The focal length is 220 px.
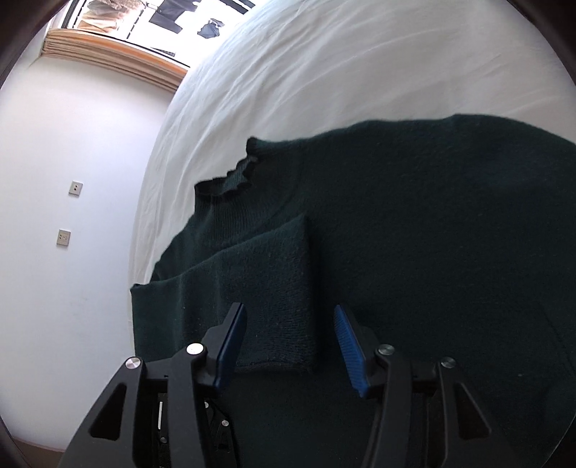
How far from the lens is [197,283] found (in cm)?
21.3

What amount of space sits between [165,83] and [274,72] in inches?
86.91

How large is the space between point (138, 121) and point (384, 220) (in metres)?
2.096

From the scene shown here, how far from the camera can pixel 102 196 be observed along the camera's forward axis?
1046 millimetres

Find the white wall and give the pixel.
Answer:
[72, 144]

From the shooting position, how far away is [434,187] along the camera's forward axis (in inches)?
3.80

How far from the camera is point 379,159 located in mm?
120

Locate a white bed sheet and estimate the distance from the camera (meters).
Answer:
(324,72), 0.172 meters

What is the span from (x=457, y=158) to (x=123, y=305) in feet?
4.969

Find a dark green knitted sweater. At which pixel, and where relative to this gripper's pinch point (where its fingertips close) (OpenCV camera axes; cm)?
(414, 216), offset (6.6, -5.4, -2.5)

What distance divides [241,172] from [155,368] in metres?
0.177

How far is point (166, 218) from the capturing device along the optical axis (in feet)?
1.219

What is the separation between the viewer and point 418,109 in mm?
109

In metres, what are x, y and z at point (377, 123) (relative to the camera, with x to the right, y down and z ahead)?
(0.060, -0.086, 0.124)

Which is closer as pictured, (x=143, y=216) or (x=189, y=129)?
(x=189, y=129)

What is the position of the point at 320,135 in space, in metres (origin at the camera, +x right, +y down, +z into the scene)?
(0.025, -0.088, 0.152)

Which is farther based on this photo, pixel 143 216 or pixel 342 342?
pixel 143 216

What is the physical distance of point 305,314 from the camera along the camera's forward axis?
0.128 meters

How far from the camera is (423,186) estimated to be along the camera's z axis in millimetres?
101

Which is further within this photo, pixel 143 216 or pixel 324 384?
pixel 143 216
